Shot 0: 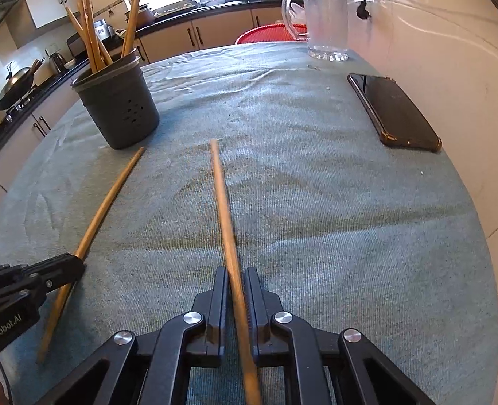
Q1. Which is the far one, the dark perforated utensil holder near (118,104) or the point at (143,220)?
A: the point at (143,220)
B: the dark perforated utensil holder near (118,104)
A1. B

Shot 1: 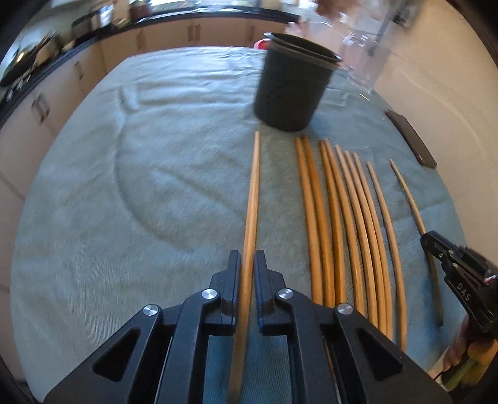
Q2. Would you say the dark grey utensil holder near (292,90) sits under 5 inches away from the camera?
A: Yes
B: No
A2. B

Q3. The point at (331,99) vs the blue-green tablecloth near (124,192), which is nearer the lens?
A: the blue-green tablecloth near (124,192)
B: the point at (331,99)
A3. A

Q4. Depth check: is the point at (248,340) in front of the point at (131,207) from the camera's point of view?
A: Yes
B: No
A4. A

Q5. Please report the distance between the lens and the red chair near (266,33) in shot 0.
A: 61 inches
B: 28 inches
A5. B

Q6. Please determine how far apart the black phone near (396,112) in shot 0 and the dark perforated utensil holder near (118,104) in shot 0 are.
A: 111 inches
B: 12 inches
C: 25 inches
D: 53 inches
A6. B

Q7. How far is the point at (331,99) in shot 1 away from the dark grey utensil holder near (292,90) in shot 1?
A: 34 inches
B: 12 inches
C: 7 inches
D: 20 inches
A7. C

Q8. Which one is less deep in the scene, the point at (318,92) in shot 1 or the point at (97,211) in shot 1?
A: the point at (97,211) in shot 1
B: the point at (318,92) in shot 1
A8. A

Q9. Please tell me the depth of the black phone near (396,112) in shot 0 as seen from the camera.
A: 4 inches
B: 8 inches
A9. B

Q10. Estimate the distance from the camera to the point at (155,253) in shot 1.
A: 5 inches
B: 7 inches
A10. A

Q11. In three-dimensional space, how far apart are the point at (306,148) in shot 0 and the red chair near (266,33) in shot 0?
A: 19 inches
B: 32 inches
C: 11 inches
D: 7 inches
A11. B

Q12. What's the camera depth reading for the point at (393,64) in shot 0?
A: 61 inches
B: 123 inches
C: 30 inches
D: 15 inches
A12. D

